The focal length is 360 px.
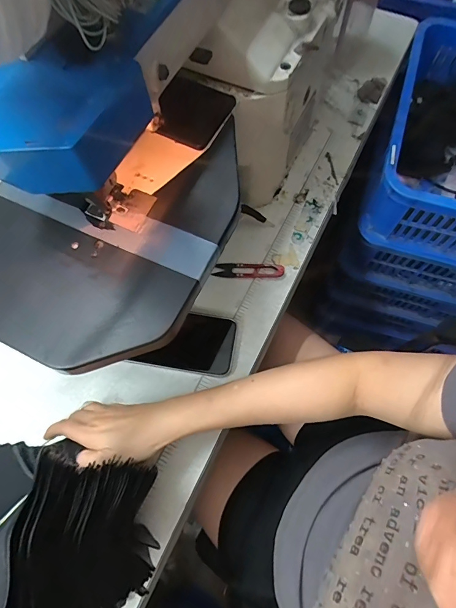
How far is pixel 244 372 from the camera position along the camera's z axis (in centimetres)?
47.2

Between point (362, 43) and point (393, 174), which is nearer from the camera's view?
point (393, 174)

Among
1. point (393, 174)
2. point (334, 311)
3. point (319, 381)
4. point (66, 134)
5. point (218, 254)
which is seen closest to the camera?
point (66, 134)

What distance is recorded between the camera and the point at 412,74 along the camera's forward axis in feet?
2.05

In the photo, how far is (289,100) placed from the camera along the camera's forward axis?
0.41 metres

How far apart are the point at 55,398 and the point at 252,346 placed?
264mm

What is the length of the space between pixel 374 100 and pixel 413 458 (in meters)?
0.56

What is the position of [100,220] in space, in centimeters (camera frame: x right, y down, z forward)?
(-12.3, -8.1, 35.0)

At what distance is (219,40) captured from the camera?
36.6 cm

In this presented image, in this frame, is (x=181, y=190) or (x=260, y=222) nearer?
(x=181, y=190)

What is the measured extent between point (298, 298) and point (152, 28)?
776 millimetres

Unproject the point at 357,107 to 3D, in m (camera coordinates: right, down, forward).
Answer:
(0.214, -0.326, 0.604)

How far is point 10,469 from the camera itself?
0.33m

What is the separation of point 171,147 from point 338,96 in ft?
1.26

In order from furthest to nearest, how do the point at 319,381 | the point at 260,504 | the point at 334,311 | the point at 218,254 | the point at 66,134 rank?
the point at 334,311
the point at 260,504
the point at 319,381
the point at 218,254
the point at 66,134

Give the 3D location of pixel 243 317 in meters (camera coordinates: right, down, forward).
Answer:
(0.021, 0.019, 0.496)

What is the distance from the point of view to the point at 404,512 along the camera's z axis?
270 millimetres

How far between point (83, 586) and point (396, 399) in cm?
29.8

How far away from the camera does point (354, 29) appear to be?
66.1 centimetres

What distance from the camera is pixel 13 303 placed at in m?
0.32

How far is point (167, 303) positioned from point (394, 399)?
0.761 feet

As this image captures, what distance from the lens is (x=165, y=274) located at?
327 millimetres
